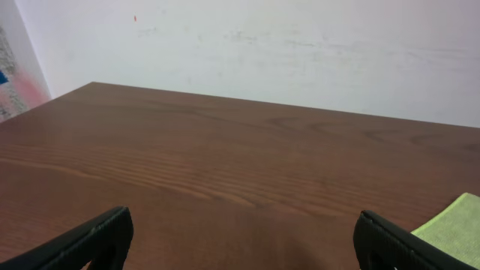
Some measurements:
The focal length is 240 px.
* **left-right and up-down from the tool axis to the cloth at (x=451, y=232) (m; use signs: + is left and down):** -0.259, 0.166
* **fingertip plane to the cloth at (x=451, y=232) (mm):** 145
